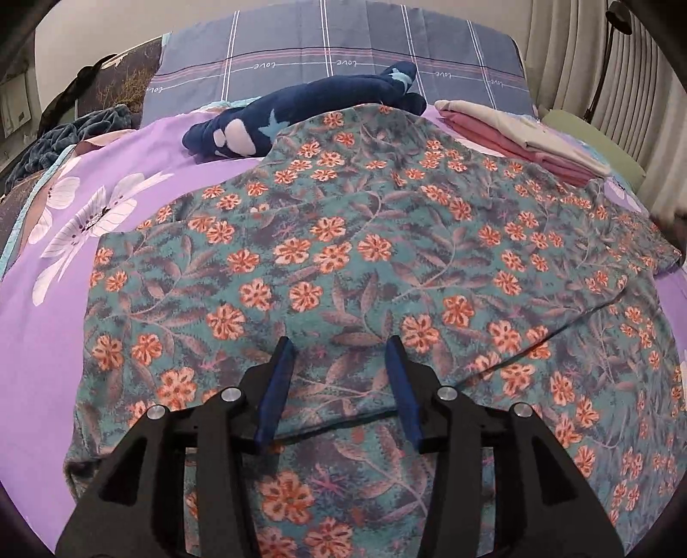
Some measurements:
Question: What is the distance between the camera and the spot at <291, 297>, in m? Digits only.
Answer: 0.129

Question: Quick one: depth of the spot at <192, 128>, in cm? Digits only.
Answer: 35.8

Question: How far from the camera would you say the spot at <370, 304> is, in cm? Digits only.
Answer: 12.7

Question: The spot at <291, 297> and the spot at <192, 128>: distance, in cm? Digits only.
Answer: 43.0

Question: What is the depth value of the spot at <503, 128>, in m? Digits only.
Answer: 0.254

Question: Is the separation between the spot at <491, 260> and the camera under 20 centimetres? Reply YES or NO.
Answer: YES

